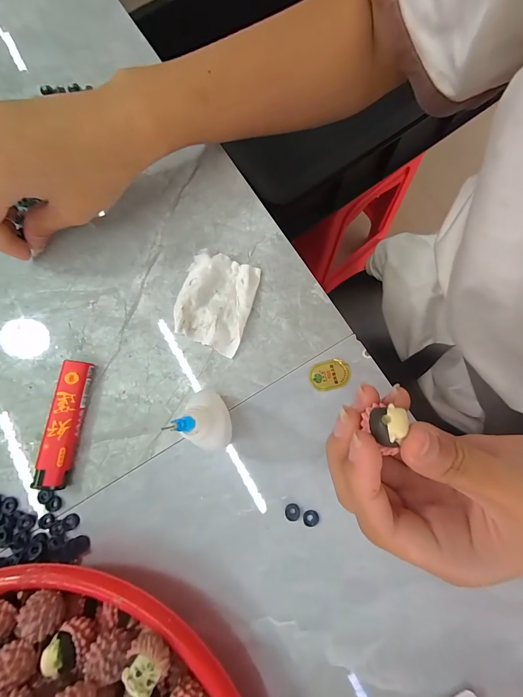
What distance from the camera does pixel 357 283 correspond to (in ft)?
1.513

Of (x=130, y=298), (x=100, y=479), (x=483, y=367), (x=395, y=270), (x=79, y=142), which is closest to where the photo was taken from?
(x=79, y=142)

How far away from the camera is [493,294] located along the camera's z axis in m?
0.216

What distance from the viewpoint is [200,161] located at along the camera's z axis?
235 millimetres

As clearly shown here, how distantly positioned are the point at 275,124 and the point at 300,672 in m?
0.357

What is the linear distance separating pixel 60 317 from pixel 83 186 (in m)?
0.089

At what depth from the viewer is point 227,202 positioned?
22.9cm

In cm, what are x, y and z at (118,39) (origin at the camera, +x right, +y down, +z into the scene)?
(-12.6, -27.3, 26.5)

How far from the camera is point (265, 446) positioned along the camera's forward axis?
0.621ft

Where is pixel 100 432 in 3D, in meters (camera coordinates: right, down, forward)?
(-0.104, 0.055, 0.195)

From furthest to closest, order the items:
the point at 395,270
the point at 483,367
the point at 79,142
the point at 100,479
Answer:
the point at 395,270
the point at 483,367
the point at 100,479
the point at 79,142

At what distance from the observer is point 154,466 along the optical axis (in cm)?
18.9

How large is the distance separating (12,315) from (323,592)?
0.272 metres

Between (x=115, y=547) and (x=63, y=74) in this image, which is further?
(x=63, y=74)

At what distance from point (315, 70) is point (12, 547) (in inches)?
14.53

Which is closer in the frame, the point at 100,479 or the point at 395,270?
the point at 100,479

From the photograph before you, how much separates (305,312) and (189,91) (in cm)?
15.3

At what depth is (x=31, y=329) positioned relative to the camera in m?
0.211

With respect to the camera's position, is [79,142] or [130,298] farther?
[130,298]

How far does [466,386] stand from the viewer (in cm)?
31.6

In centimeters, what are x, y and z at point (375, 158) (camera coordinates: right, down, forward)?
(16.3, -27.2, 42.9)

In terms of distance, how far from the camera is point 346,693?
159 mm

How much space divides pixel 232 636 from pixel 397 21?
387mm
